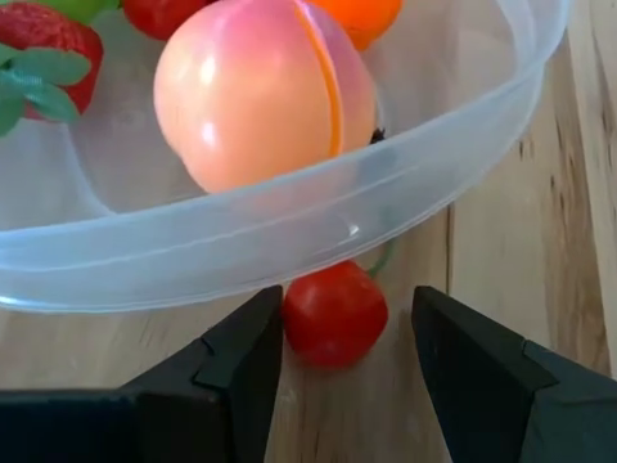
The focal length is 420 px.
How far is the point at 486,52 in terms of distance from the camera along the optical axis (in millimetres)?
157

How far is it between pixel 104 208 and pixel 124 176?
12mm

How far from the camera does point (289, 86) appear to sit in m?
0.09

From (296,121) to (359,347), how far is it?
5.4cm

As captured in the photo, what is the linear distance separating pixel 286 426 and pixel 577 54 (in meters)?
0.17

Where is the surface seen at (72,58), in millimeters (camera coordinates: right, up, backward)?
(-65, 48, -116)

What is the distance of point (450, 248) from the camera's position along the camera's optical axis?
0.12 meters

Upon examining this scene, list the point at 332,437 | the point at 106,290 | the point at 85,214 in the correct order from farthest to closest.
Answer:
the point at 85,214
the point at 332,437
the point at 106,290

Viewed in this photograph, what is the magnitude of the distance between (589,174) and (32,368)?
180 millimetres

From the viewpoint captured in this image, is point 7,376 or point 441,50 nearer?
point 7,376

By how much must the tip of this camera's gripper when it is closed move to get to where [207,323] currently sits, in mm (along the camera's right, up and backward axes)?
(-40, -5, -6)

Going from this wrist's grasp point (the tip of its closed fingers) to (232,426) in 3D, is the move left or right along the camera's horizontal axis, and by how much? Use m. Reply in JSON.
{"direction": "left", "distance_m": 0.024}

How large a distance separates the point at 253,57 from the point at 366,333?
66mm

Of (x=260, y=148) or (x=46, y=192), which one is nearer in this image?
(x=260, y=148)

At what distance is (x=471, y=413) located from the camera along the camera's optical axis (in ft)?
0.25

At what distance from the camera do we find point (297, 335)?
9.9 centimetres

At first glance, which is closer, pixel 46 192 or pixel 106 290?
pixel 106 290

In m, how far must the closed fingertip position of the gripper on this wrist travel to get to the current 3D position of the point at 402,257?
0.02

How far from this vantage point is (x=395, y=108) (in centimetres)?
14.4

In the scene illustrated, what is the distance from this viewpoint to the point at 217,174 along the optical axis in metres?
0.09

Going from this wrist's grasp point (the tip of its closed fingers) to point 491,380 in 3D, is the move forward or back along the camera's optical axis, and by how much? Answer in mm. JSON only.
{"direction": "back", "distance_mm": 41}

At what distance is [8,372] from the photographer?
0.11 m

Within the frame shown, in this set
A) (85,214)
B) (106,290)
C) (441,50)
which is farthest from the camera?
(441,50)

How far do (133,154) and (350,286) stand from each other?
8.4cm

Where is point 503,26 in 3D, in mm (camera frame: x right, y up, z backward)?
(78, 82, -163)

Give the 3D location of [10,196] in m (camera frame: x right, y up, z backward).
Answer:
(-0.090, 0.011, -0.128)

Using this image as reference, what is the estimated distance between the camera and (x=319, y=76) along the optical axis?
8.8 cm
